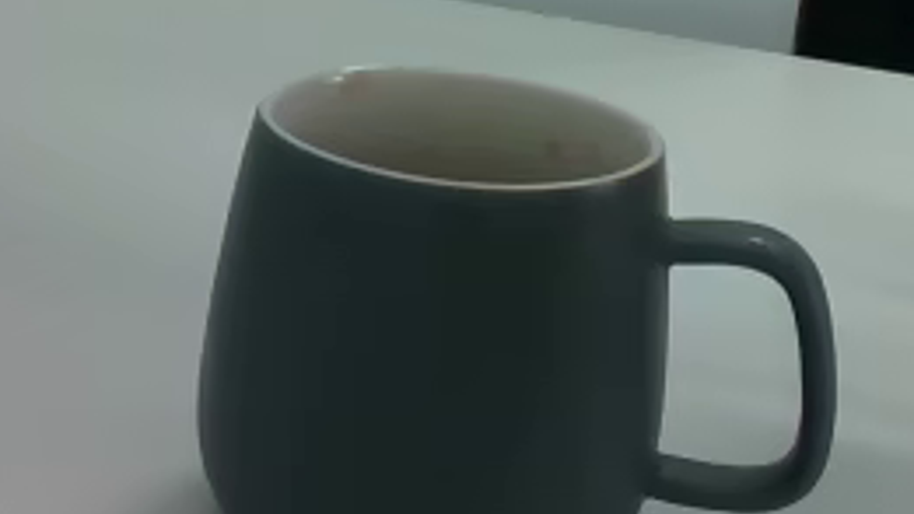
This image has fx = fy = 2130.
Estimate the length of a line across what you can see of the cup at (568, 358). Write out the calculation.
True size: about 12.7 cm
Opposite edges: (211, 314), (833, 391)
Size in the image = sqrt((833 - 211)^2 + (391 - 314)^2) = 627 px
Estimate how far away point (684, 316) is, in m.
0.57
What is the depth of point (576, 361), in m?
0.40
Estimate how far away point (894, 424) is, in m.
0.52
